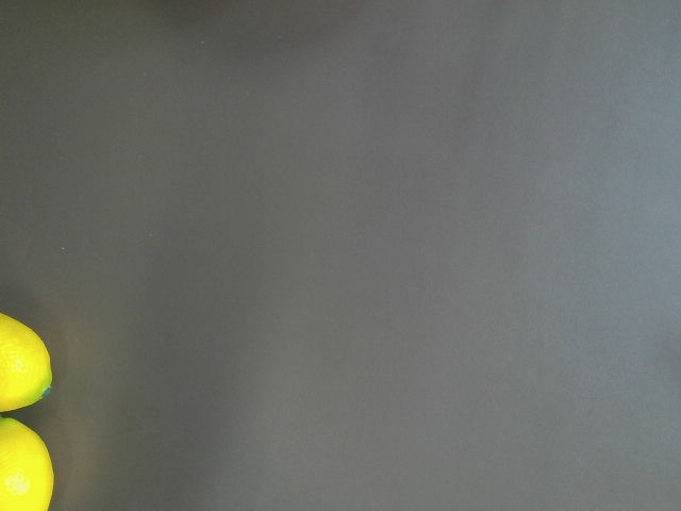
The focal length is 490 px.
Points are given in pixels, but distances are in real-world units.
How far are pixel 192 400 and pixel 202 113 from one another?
22.8 centimetres

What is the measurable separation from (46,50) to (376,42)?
27.2cm

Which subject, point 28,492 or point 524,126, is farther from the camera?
point 524,126

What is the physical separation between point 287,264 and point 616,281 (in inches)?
10.20

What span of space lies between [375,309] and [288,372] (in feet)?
0.272

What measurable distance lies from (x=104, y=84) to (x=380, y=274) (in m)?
0.273

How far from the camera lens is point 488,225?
39.1cm

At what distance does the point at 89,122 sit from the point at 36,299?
0.148 meters

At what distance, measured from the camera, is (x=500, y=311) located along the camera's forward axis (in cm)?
38.5

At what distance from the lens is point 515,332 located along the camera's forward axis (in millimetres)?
384

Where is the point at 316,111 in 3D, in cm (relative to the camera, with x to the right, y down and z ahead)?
(-2.0, -11.6, 39.9)

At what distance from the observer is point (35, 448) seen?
35.1cm

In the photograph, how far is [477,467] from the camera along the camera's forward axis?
37.5 cm

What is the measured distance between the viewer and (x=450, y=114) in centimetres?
39.8

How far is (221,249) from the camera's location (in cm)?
39.0

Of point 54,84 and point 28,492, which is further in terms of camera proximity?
point 54,84

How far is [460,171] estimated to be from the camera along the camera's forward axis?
394 mm

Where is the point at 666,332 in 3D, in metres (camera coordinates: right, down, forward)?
(0.254, 0.061, 0.383)

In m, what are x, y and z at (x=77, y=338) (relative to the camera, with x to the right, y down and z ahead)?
(-0.207, 0.066, 0.385)

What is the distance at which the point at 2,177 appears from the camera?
1.300 feet
